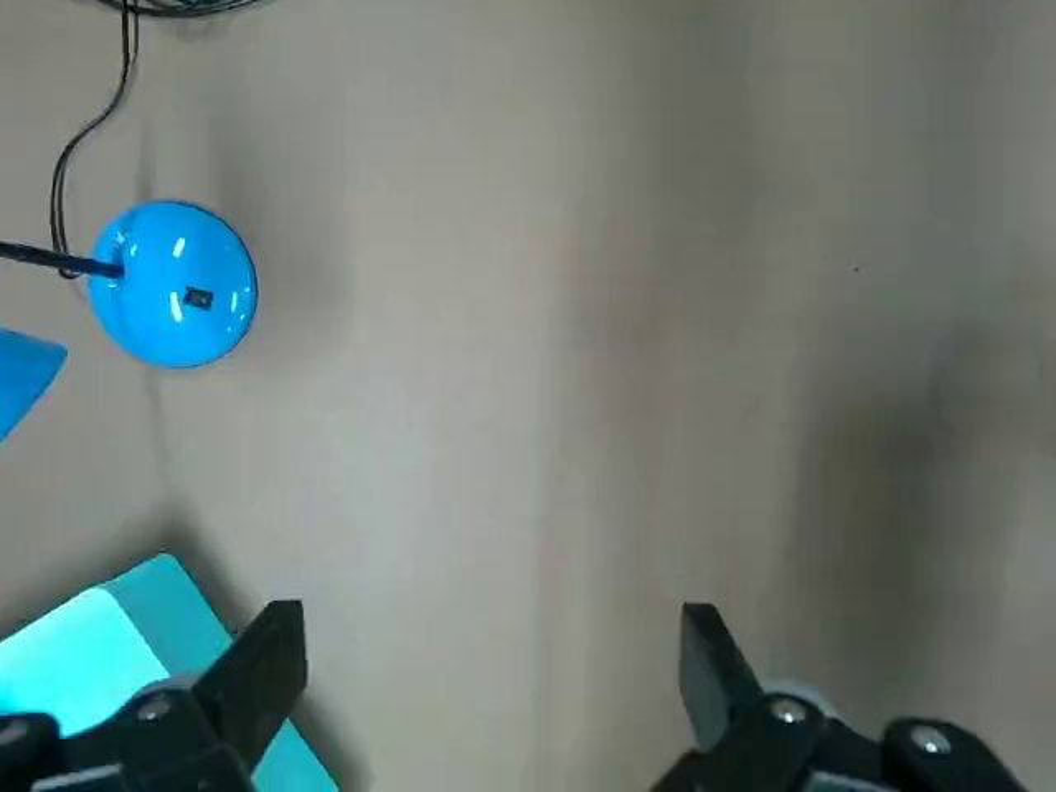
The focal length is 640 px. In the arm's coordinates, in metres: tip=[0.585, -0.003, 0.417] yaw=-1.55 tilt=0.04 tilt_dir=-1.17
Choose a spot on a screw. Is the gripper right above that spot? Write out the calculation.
Screw: at (929, 738)
Where the gripper would land: (514, 408)
Gap right in the image: about 0.062 m
Gap up in the image: about 0.011 m (as if seen from straight overhead; perspective puts the point's pixel below the landing spot)
Image right, in the arm's axes = (cos(yaw), sin(yaw)) = (cos(-1.55), sin(-1.55)) = (0.021, -1.000)
Image up, in the arm's axes = (-sin(yaw), cos(yaw)) = (1.000, 0.021)
Move = gap right * image right + gap up * image up = 0.062 * (0.021, -1.000) + 0.011 * (1.000, 0.021) = (0.012, -0.062) m
Target = tip + move = (0.585, -0.003) + (0.012, -0.062) = (0.597, -0.065) m
Length of the move = sqrt(0.012^2 + (-0.062)^2) = 0.063 m
Lined up (within 0.02 m)? 0.063 >= 0.02, so no
